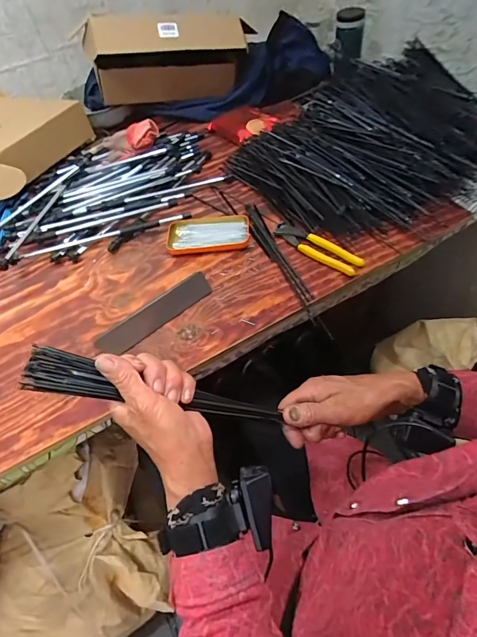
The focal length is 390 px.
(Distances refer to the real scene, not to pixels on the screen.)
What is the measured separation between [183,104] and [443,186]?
0.689m

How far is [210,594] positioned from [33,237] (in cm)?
68.1

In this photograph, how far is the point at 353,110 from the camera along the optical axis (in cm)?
79.3

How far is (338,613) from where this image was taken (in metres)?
0.248

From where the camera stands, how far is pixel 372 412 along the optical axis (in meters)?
0.411

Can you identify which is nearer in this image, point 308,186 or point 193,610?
point 193,610

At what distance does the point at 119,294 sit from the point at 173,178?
0.989 feet

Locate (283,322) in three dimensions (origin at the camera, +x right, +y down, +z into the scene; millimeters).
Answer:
(68, 6, 601)

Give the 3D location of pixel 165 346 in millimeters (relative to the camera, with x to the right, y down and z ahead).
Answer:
(-109, 42, 590)

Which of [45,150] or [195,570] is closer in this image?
[195,570]

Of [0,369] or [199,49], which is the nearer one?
[0,369]

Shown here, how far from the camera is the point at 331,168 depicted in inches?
28.65

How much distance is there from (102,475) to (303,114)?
0.883 metres

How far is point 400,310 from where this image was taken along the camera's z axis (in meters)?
1.124

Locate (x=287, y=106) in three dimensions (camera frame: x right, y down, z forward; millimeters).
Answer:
(119, -509, 947)

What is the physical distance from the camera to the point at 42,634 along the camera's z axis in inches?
31.98

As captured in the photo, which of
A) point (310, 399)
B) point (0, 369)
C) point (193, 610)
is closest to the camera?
point (193, 610)

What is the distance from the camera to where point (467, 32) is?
0.784m

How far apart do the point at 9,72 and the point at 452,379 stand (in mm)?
2029

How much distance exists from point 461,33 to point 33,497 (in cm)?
125.6

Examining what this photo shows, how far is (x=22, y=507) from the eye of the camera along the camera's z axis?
2.513ft

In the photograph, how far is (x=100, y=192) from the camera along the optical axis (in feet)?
2.678

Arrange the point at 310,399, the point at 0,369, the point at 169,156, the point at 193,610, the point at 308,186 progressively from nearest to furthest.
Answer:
1. the point at 193,610
2. the point at 310,399
3. the point at 0,369
4. the point at 308,186
5. the point at 169,156
